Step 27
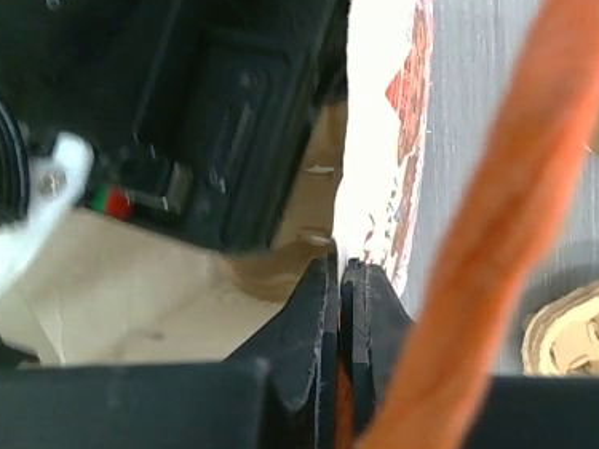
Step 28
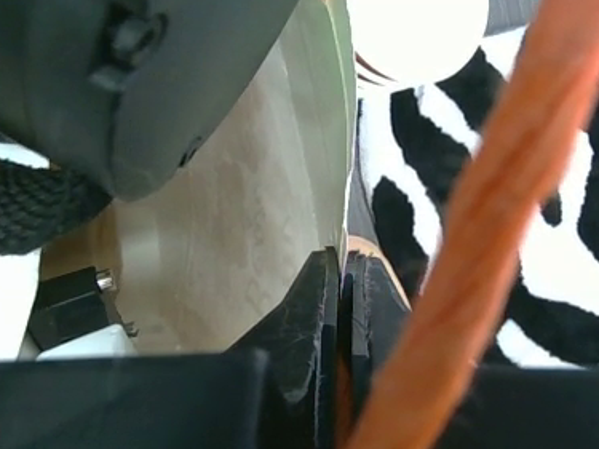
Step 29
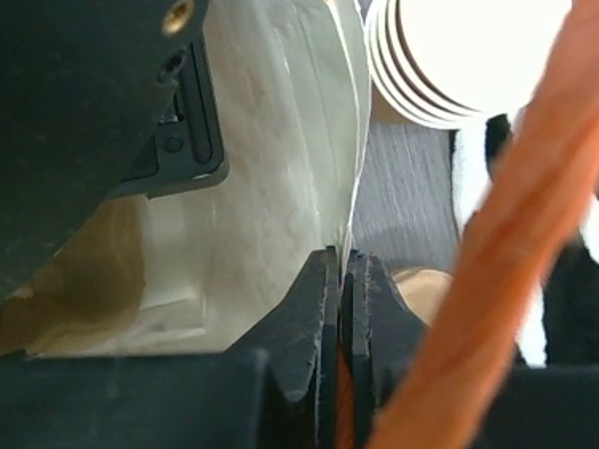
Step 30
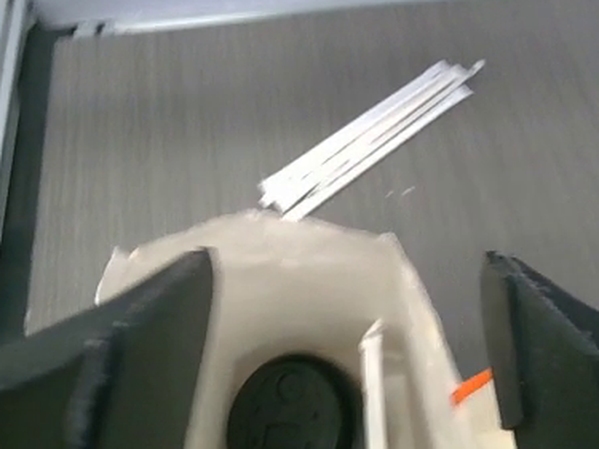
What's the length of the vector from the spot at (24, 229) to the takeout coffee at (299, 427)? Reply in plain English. My estimate is 0.348 meters.
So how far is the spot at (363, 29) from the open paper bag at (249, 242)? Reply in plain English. It's about 0.468 meters.
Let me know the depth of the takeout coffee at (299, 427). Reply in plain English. About 0.361 meters.
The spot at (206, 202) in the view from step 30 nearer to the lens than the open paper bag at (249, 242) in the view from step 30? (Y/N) N
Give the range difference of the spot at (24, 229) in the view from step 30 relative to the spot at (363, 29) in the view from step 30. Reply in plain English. My estimate is -0.088 meters.
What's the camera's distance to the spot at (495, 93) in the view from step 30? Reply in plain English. Close to 0.619 meters.
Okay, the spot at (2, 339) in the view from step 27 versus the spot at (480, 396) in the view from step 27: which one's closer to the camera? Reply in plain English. Pretty sure it's the spot at (480, 396) in the view from step 27.
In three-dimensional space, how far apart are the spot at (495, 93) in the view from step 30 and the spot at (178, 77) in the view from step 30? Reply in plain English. The distance is about 0.327 meters.
